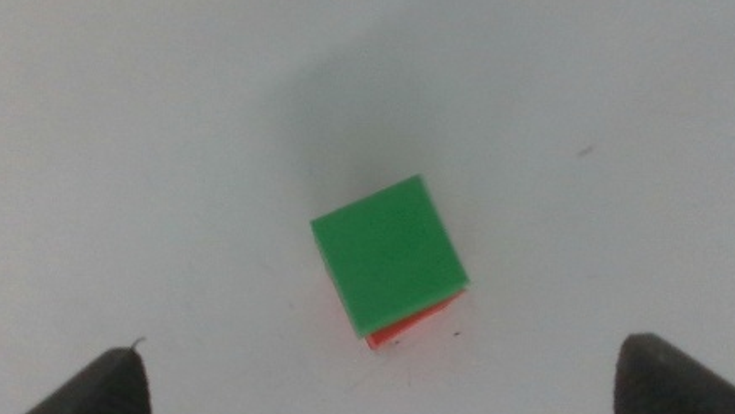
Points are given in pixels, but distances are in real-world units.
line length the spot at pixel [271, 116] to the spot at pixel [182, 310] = 116 millimeters
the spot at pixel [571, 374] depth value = 385 millimeters
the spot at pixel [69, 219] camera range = 400 millimeters
